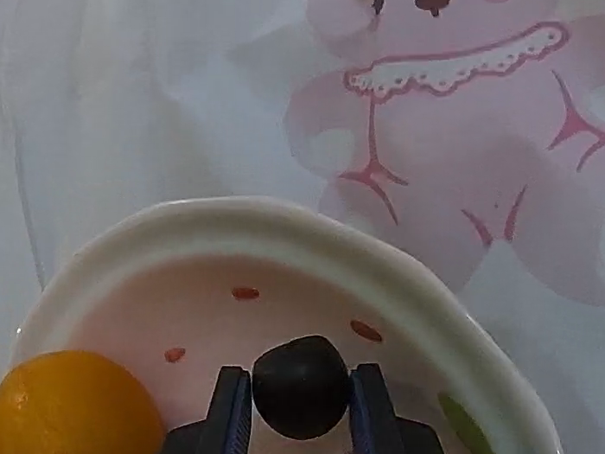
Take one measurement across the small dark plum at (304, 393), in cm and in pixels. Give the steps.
Actual size ≈ 2.4 cm
Endpoints: (280, 345), (324, 434)
Size in pixels = sqrt((324 - 280)^2 + (434 - 345)^2) = 99 px
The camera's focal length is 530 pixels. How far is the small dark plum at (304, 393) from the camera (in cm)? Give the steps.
Depth = focal length * actual size / size in pixels = 530 * 2.4 / 99 = 12.8 cm
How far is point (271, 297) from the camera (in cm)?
14.1
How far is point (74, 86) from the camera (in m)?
0.192
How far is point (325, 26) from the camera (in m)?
0.141
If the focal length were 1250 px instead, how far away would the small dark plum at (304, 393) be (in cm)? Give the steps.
Depth = focal length * actual size / size in pixels = 1250 * 2.4 / 99 = 30.3 cm
